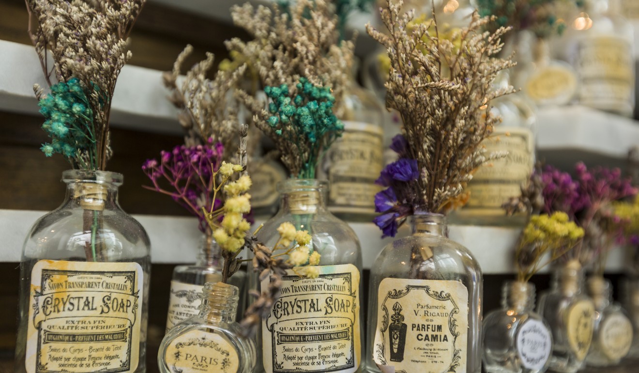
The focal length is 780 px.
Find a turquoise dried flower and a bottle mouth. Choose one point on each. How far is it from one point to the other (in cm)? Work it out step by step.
Turquoise dried flower: pixel (302, 125), depth ≈ 45.2 cm
Bottle mouth: pixel (93, 177), depth ≈ 44.0 cm
Difference across the image ≈ 12.2 cm
Depth difference = 45.2 - 44.0 = 1.2 cm
Straight-line distance = √(difference across the image² + depth difference²) = √(12.2² + 1.2²) = 12.3 cm
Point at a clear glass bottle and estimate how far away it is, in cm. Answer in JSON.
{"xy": [503, 168], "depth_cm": 52.8}
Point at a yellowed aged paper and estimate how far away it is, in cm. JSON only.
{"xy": [580, 327], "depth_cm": 53.2}
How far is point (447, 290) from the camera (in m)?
0.436
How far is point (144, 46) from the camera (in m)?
0.563
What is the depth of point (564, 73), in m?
0.613
